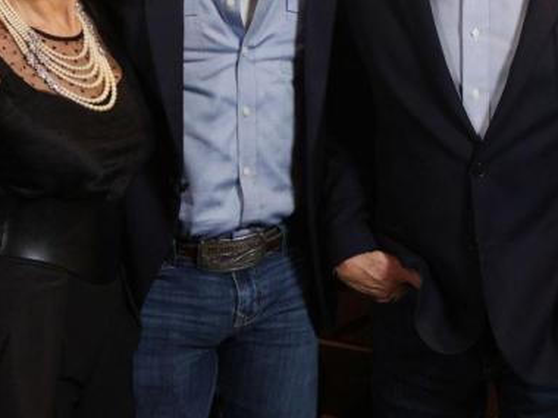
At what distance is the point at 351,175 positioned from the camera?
1971 mm

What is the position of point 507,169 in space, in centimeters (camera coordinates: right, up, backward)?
(38, 7, -181)

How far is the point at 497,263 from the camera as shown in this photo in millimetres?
1829

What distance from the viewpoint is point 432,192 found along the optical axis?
6.10 feet

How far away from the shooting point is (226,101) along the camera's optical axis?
1885mm

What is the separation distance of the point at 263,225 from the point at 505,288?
443 mm

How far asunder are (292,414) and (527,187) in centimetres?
62

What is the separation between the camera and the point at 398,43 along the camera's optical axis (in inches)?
72.5

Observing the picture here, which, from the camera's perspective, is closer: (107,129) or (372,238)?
(107,129)

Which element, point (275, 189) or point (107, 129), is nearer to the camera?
point (107, 129)

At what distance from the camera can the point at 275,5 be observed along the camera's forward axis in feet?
6.23

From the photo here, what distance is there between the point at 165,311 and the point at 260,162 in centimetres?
31

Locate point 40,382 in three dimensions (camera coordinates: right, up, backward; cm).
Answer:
(-35, -25, -163)

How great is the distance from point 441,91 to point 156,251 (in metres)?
0.55

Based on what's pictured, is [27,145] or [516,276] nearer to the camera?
[27,145]

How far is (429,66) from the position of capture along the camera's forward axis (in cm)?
181

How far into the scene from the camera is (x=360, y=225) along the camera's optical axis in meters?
1.95

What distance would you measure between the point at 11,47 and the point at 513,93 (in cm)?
80

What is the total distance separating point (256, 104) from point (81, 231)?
404mm

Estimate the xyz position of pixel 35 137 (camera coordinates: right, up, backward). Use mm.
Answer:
(-341, 102, -1542)

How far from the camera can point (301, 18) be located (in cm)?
193
